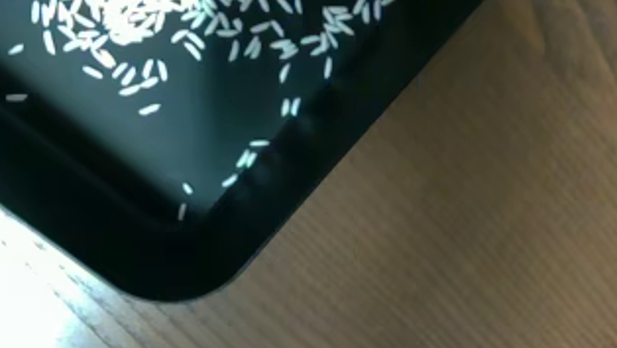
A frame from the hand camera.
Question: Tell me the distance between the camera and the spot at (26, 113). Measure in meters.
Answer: Its depth is about 0.196m.

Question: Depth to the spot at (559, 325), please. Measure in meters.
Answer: Approximately 0.251m.

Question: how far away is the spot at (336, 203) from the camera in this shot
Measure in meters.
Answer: Looks like 0.224m.

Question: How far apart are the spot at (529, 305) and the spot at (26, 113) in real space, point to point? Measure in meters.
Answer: About 0.193m, straight-line.

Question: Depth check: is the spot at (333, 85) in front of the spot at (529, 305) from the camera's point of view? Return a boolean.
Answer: true

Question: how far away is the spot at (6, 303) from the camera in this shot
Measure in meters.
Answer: 0.213m from the camera.

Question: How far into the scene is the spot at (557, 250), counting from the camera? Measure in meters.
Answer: 0.243m.

